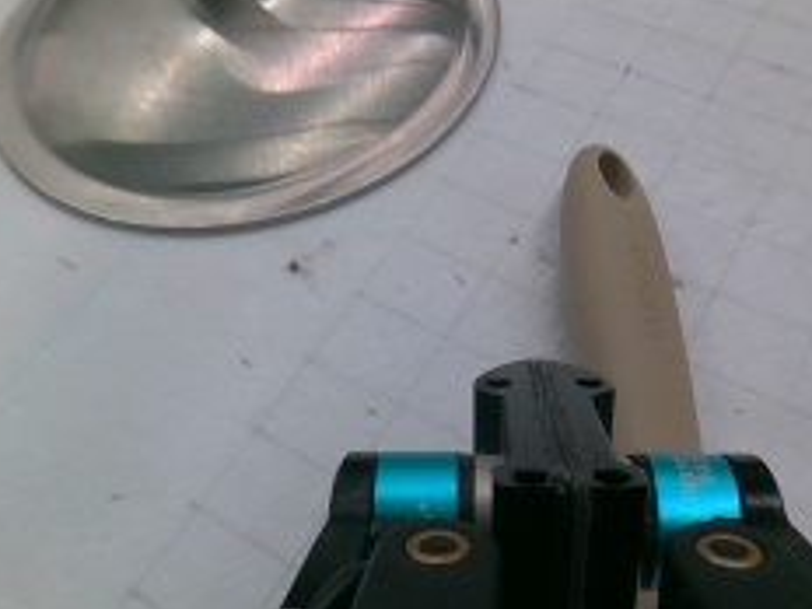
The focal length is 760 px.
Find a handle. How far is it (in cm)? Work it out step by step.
Position in the image: (617, 285)
Edges: (568, 314), (671, 293)
Size in pixels = √((671 − 568)² + (314 − 293)²) = 105 px
Real size ≈ 2.1 cm
Distance = focal length × real size / size in pixels = 760 × 2.1 / 105 = 15.2 cm
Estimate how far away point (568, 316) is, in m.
0.171
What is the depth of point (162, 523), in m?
0.152
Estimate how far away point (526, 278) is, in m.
0.177
